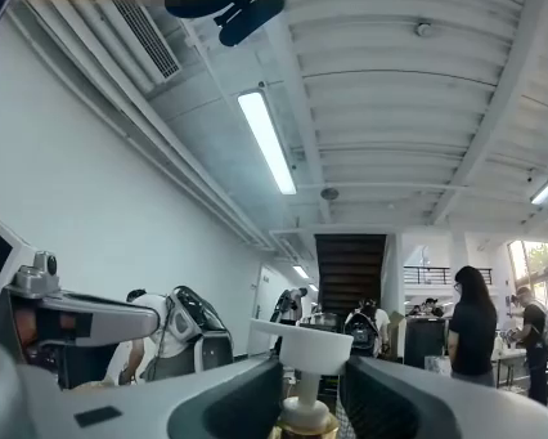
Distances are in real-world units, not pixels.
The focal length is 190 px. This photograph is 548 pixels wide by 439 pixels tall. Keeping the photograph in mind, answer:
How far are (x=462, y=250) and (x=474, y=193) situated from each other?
2.909 ft

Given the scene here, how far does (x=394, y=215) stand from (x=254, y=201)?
2.258 m

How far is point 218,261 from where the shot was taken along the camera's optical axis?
319.6cm

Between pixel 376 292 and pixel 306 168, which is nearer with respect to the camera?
pixel 306 168

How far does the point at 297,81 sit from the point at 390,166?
139.3 cm

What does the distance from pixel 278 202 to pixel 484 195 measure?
3071mm

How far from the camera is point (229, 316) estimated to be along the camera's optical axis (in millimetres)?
3231

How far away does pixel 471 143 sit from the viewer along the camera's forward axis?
133.8 centimetres

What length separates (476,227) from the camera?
2.101m

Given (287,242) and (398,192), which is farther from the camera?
(287,242)

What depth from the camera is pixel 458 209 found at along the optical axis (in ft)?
7.079

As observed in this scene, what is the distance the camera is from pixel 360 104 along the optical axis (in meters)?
1.552

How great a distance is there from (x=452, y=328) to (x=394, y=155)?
1.804 m

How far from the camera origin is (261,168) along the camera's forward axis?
252.3 cm

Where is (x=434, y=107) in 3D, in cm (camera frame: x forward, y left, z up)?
(129.1, -132.4, 107.6)

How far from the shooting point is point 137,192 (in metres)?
2.108

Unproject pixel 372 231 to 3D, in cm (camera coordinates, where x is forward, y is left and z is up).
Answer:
(287.9, -158.0, -14.7)

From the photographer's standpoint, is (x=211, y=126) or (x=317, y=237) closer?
(x=211, y=126)

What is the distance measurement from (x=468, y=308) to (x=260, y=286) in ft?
12.942

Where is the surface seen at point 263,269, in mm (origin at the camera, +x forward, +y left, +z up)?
(4402, 272, -1143)

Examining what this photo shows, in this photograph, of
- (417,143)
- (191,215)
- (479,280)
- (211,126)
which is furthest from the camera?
(191,215)

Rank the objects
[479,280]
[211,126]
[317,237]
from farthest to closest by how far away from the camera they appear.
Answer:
[317,237], [211,126], [479,280]

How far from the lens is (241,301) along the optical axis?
3591mm
